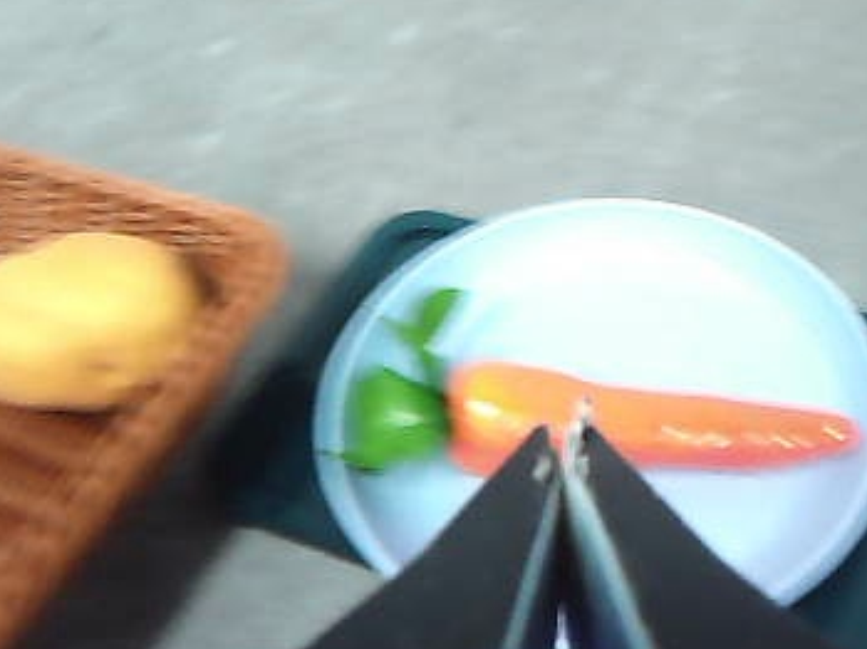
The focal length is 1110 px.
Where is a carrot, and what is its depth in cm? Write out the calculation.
Location: (655, 417)
Edge pixels: (449, 418), (848, 418)
Size in pixels = 848 − 449 = 399 px
Actual size ≈ 13.8 cm
Distance = focal length × actual size ÷ size in pixels = 1110 × 13.8 ÷ 399 = 38.4 cm
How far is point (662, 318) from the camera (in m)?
0.45
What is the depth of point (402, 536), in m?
0.38
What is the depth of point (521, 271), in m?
0.46
